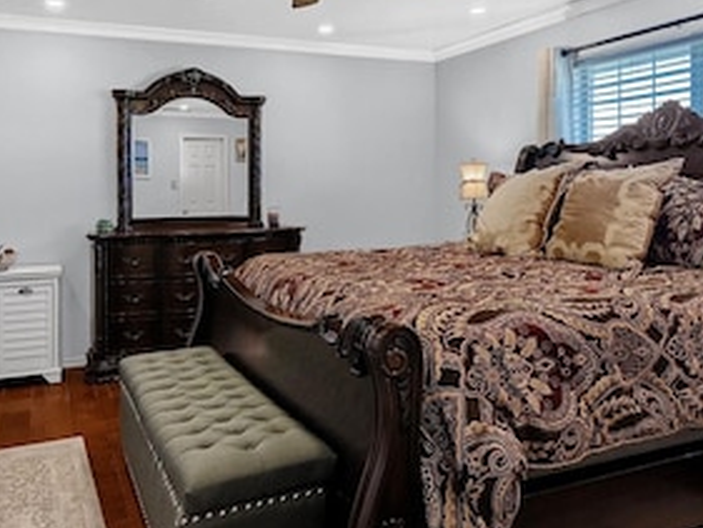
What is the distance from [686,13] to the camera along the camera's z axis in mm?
4022

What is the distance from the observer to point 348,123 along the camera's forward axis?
6.06 meters

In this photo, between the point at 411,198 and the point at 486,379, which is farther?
the point at 411,198

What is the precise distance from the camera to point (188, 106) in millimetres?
5294

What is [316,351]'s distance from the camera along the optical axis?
2308 mm

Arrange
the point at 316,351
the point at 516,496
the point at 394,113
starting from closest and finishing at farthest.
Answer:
the point at 516,496 → the point at 316,351 → the point at 394,113

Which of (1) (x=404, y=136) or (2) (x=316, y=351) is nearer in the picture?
(2) (x=316, y=351)

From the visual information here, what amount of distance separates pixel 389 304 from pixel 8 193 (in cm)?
386

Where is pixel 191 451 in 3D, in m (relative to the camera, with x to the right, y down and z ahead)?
(-0.51, 0.57, 2.11)

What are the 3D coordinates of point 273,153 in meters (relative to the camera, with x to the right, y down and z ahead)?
(-0.71, -1.00, 5.73)

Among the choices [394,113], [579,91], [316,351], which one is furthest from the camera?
[394,113]

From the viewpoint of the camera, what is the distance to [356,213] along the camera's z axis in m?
6.19

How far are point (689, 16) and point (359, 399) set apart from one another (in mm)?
3385

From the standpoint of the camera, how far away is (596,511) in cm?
222

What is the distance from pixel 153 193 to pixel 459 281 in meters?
3.31

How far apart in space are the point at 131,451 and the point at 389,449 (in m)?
1.52

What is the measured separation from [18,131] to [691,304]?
4565 millimetres

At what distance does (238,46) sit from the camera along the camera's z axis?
17.9ft

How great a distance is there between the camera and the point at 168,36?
5.15 m

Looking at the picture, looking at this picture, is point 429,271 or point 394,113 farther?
point 394,113

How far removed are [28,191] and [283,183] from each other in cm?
210

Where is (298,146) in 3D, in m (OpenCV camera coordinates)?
(-0.49, -1.08, 5.85)

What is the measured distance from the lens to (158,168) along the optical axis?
17.3 ft
